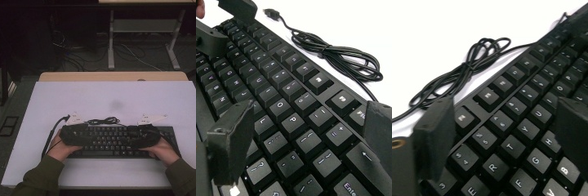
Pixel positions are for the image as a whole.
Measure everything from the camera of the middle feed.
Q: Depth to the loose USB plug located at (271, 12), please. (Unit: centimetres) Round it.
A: About 27 centimetres
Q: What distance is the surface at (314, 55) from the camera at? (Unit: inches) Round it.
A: About 8 inches
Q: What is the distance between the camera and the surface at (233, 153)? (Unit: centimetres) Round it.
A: About 6 centimetres
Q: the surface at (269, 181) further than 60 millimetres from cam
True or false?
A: True
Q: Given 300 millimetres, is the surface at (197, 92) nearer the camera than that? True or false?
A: True
